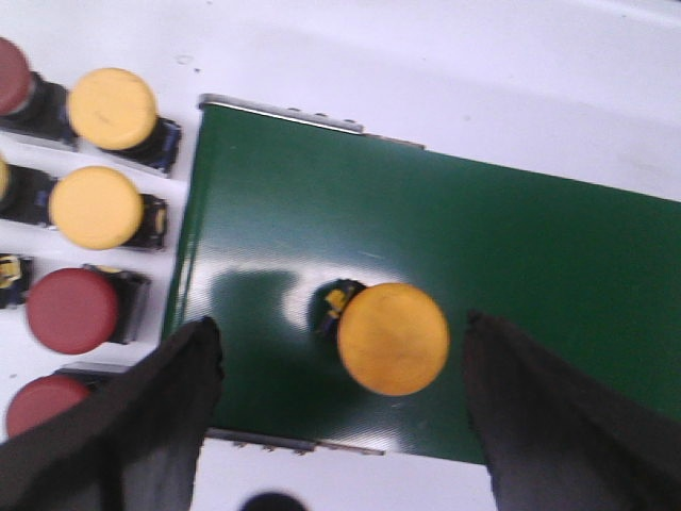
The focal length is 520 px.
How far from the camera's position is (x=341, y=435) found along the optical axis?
0.244 m

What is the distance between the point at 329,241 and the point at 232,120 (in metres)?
0.074

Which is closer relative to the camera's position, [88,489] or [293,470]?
[88,489]

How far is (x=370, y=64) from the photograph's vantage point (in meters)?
0.337

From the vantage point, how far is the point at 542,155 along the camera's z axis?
346mm

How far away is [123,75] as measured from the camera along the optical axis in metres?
0.240

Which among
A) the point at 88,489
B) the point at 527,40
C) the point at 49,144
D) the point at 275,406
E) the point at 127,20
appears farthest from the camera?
the point at 527,40

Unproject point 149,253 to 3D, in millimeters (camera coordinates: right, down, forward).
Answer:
(-112, 13, 307)

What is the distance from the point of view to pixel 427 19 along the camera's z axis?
34.6cm

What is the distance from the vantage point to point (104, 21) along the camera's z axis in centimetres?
31.7

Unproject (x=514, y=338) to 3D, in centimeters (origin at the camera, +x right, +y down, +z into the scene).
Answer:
(3.4, 2.1, 10.4)

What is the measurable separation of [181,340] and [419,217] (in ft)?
0.562

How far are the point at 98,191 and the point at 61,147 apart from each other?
86mm

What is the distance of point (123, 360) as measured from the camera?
0.984ft

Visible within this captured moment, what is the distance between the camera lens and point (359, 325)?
17.2 centimetres

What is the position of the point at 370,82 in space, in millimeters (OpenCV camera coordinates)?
(19, -96, 336)

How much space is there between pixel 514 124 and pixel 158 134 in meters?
0.223

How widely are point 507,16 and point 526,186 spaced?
0.150 meters

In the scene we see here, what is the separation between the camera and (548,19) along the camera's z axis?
0.358 m

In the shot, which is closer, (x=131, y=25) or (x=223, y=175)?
(x=223, y=175)

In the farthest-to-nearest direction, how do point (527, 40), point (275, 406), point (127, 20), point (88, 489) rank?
point (527, 40), point (127, 20), point (275, 406), point (88, 489)

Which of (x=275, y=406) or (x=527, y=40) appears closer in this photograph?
(x=275, y=406)

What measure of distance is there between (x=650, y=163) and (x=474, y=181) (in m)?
0.169
